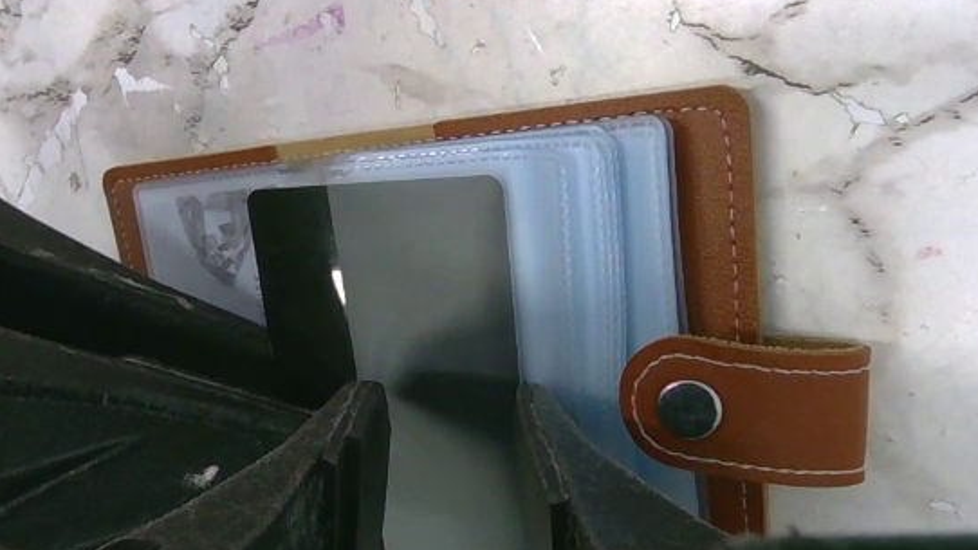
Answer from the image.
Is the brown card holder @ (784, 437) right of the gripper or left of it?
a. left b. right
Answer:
b. right
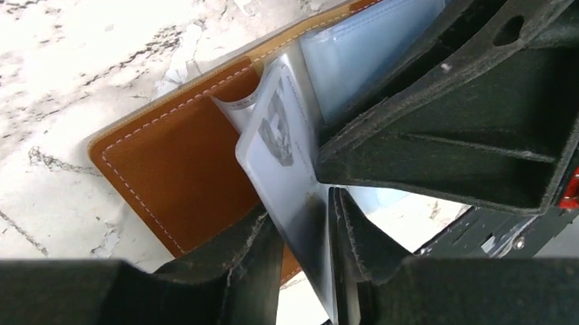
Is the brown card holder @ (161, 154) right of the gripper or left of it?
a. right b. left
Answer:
b. left
